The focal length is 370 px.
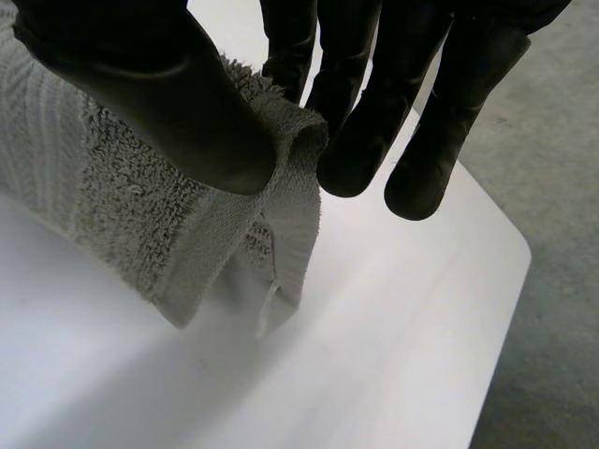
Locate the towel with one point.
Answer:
(187, 225)

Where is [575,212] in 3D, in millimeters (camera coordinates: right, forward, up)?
(499, 653, 15)

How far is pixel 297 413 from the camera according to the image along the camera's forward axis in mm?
307

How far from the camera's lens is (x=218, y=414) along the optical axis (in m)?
0.276

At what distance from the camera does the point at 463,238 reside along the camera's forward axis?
0.586 m

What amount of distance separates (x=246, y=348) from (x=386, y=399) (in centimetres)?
15.5

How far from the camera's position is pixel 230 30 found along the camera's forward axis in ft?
1.807

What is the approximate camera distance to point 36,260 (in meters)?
0.263

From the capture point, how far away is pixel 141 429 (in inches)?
9.73

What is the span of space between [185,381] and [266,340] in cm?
7.7

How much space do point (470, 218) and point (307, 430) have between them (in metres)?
0.473

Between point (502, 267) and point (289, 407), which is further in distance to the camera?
point (502, 267)

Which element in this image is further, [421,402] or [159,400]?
[421,402]

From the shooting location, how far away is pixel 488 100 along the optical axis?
0.671 metres

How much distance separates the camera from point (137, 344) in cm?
27.1

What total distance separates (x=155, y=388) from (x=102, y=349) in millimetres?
47

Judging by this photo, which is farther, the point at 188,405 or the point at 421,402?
the point at 421,402

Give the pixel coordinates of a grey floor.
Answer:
(551, 281)

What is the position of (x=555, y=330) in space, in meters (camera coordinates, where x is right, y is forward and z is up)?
(0.534, 0.752, -0.225)
